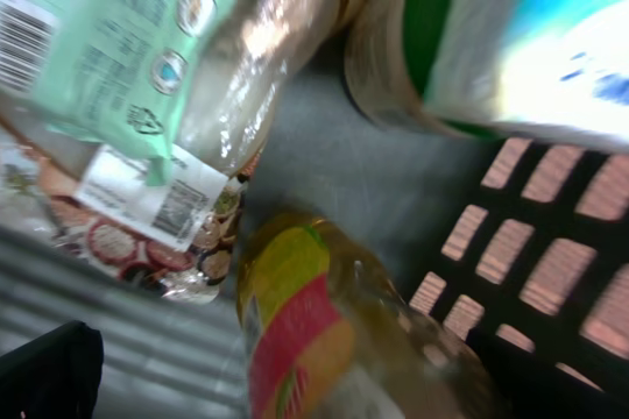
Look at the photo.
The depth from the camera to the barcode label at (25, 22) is 115 mm.
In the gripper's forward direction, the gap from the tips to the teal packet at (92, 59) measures 55 mm.
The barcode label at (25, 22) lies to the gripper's left.
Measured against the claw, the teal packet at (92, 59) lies left.
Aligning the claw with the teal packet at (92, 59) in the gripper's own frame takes 56 mm left and 63 mm up.
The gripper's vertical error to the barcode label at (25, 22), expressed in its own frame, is 73 mm up.
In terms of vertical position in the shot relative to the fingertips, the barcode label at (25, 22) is further up.
